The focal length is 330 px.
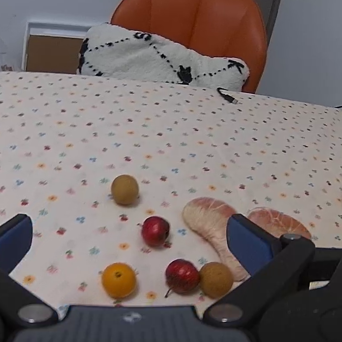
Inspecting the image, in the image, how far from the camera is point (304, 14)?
1.427 metres

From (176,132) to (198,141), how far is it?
1.20 inches

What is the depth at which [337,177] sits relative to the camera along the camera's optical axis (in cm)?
41.6

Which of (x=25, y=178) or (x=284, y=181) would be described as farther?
(x=284, y=181)

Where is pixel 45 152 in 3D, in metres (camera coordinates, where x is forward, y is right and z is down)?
(0.324, -0.130, -0.019)

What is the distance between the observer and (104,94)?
45.9cm

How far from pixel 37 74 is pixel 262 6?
5.179 ft

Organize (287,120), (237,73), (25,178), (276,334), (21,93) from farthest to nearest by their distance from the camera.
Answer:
1. (237,73)
2. (287,120)
3. (21,93)
4. (25,178)
5. (276,334)

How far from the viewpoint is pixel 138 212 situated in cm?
28.9

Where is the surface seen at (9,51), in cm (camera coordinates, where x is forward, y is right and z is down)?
(141.0, -80.0, -59.1)

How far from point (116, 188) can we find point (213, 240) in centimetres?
9.6

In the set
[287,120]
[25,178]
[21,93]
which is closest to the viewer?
[25,178]

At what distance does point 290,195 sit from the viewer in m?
0.358

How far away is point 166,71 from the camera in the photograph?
841mm

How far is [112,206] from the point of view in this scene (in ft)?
0.945

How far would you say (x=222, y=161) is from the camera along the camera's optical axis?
38.7cm

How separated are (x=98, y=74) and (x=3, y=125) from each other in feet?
1.720

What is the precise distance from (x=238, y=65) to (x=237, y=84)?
0.055m

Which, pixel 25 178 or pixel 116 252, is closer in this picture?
pixel 116 252

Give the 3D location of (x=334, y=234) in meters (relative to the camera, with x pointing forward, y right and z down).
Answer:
(0.319, 0.179, 0.072)

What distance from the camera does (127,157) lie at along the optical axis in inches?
13.83

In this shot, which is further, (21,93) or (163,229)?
(21,93)

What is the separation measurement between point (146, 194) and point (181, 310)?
249 mm
